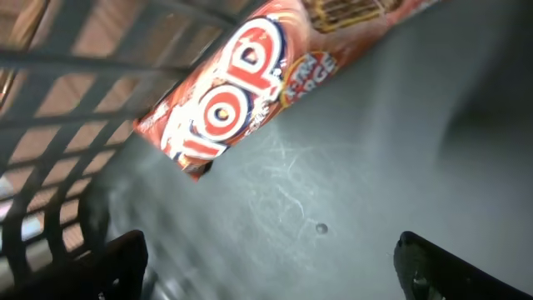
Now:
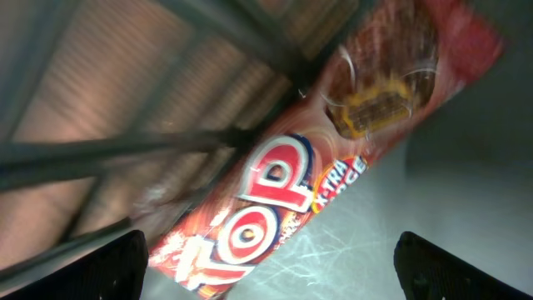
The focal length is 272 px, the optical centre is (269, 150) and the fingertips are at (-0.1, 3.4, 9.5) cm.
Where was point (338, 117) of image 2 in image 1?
[312, 5]
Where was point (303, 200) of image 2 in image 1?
[274, 89]
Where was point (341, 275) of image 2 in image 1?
[301, 172]
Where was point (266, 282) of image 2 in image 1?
[238, 169]
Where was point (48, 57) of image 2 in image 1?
out of view
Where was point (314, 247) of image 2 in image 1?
[282, 143]
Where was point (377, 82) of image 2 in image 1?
out of view
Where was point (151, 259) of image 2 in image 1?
[142, 125]
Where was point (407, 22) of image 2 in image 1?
out of view
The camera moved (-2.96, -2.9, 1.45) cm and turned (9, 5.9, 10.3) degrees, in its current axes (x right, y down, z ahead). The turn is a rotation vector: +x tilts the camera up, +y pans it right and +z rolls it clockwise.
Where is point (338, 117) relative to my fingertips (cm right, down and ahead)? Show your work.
Match in image 1: (312, 5)
Lens distortion: small
Without the rotation = (312, 5) rotated by (-9, -5.9, -10.3) degrees = (261, 54)
Shift in x = 261 − 338 = -77 px
Pixels from centre = 261 − 269 = -8 px
Depth = (focal length × move right − pixels from centre × move ahead) / shift = (272 × (-2.96) − (-8) × 1.45) / (-77) = (-805.12 − (-11.6)) / (-77) = -793.52 / (-77) = 10.3 cm
Right of the camera = (x − centre x) × depth / focal length = (338 − 269) × 10.3 / 272 = 2.6 cm
Down from the camera = (y − centre y) × depth / focal length = (117 − 150) × 10.3 / 272 = -1.2 cm
From the fingertips = (right, down, depth) − fingertips = (2.6, -1.2, 10.3) − (-0.1, 3.4, 9.5) = (2.7, -4.6, 0.8) cm
Between the fingers? no
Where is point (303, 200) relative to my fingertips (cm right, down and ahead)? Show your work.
Match in image 1: (274, 89)
Lens distortion: small
Without the rotation = (274, 89) rotated by (-9, -5.9, -10.3) degrees = (239, 135)
Shift in y = 135 − 200 = -65 px
Pixels from centre = 135 − 150 = -15 px
Depth = (focal length × move down − pixels from centre × move ahead) / shift = (272 × (-2.9) − (-15) × 1.45) / (-65) = (-788.8 − (-21.75)) / (-65) = -767.05 / (-65) = 11.8 cm
Right of the camera = (x − centre x) × depth / focal length = (303 − 269) × 11.8 / 272 = 1.5 cm
Down from the camera = (y − centre y) × depth / focal length = (200 − 150) × 11.8 / 272 = 2.2 cm
From the fingertips = (right, down, depth) − fingertips = (1.5, 2.2, 11.8) − (-0.1, 3.4, 9.5) = (1.6, -1.2, 2.3) cm
Between the fingers? no
